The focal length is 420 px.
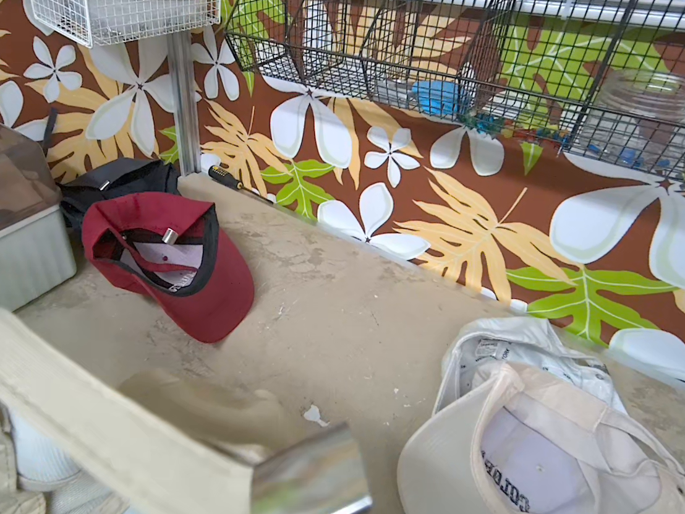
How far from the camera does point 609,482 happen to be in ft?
1.618

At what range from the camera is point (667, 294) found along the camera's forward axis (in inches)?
24.43

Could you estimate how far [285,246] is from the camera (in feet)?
2.449

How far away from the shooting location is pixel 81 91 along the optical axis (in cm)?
68.7

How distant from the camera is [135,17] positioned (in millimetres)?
567

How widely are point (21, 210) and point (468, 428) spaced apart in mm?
594

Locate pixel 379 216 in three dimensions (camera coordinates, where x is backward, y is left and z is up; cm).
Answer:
(-78.5, -6.0, 7.0)

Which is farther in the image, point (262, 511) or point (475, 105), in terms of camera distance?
point (475, 105)

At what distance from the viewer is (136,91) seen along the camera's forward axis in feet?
2.585

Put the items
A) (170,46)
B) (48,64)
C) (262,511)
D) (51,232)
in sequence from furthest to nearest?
1. (170,46)
2. (48,64)
3. (51,232)
4. (262,511)

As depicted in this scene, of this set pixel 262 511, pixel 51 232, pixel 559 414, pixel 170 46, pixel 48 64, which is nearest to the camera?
pixel 262 511

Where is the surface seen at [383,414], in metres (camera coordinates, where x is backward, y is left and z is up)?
(-0.516, -0.043, -0.175)

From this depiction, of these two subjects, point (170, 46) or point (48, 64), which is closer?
point (48, 64)

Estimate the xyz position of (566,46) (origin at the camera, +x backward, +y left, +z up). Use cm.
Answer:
(-54.2, -25.2, 22.9)

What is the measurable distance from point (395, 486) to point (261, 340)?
0.765 ft

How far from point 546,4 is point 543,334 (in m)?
0.353

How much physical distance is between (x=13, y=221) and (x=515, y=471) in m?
0.667

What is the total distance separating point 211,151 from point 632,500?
0.877m

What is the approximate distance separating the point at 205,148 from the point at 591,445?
84.4 centimetres

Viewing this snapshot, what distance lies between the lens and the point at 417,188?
28.50 inches

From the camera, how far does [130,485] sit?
76 mm

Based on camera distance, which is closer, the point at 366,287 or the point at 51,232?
the point at 51,232

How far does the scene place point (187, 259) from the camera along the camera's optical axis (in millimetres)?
616
